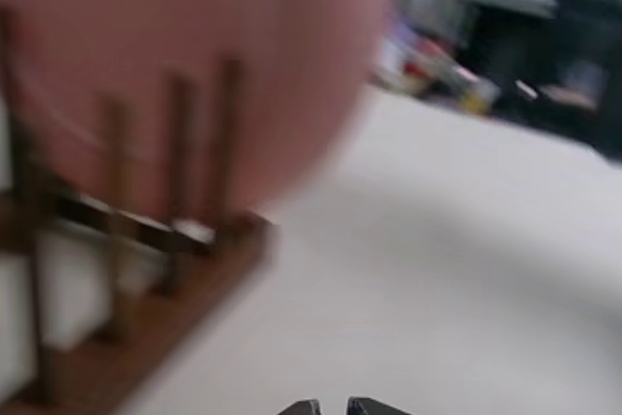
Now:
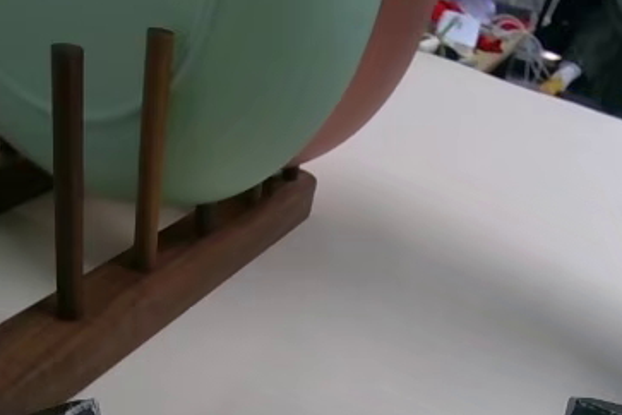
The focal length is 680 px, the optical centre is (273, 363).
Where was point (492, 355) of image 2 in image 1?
[474, 391]
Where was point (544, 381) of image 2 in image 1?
[528, 412]
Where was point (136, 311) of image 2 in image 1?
[114, 387]
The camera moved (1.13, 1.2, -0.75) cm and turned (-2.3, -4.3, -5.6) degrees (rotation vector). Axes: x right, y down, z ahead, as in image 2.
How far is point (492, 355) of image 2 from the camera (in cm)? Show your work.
Same point in image 1: (474, 391)
Lens distortion: small
With the camera's turn undone = (474, 391) rotated by (2.3, 4.3, 5.6) degrees = (528, 387)
Shift in x = 528 - 492 = 36 px
Pixels from centre = 528 - 273 = 255 px
Depth = (focal length × move right - pixels from centre × move ahead) / shift = (680 × 1.13 - 255 × (-0.75)) / 36 = (768.4 - (-191.25)) / 36 = 959.65 / 36 = 26.7 cm
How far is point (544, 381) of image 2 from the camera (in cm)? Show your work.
Same point in image 1: (528, 412)
Lens distortion: small
With the camera's turn undone = (528, 412) rotated by (2.3, 4.3, 5.6) degrees = (582, 414)
Shift in x = 582 - 544 = 38 px
Pixels from centre = 582 - 273 = 309 px
Depth = (focal length × move right - pixels from centre × move ahead) / shift = (680 × 1.13 - 309 × (-0.75)) / 38 = (768.4 - (-231.75)) / 38 = 1000.15 / 38 = 26.3 cm
